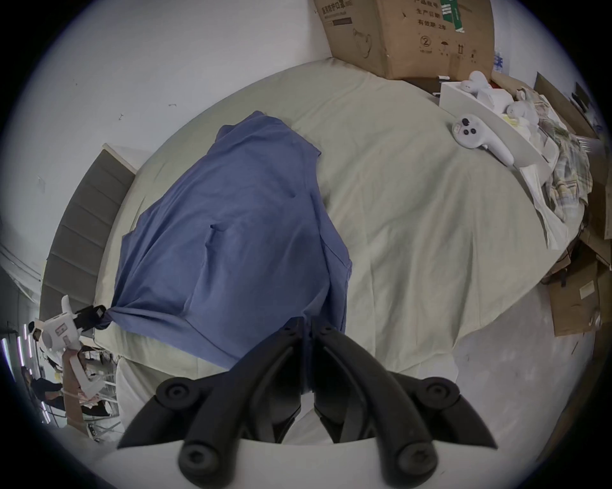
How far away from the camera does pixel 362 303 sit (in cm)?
17.0

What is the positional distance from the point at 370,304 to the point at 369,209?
0.361 feet

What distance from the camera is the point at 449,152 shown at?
0.671ft

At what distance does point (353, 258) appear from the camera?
19.1cm

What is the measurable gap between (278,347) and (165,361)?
30.6 centimetres

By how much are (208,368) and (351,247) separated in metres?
0.24

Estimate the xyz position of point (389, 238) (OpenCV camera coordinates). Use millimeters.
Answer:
(92, -7, 187)

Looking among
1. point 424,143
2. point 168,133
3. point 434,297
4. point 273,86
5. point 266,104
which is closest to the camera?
point 434,297

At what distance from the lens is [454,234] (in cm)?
16.3

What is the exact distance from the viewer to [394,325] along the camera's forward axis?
0.15 metres

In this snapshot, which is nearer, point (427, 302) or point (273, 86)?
point (427, 302)

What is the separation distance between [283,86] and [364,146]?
50.9 centimetres

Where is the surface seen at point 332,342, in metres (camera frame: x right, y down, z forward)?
(0.012, 0.045, 0.076)

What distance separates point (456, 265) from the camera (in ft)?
0.50

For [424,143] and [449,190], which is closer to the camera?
[449,190]

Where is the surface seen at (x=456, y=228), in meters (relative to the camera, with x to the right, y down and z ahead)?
(0.177, -0.019, 0.164)

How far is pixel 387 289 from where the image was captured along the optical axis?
0.549 feet

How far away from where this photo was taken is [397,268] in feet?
0.56

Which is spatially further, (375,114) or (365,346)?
(375,114)

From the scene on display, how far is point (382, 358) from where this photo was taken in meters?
0.14

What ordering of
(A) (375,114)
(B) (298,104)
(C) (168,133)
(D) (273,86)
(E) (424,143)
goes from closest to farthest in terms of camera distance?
(E) (424,143)
(A) (375,114)
(B) (298,104)
(D) (273,86)
(C) (168,133)

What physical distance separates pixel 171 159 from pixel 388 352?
863 mm

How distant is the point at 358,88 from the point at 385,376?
556mm
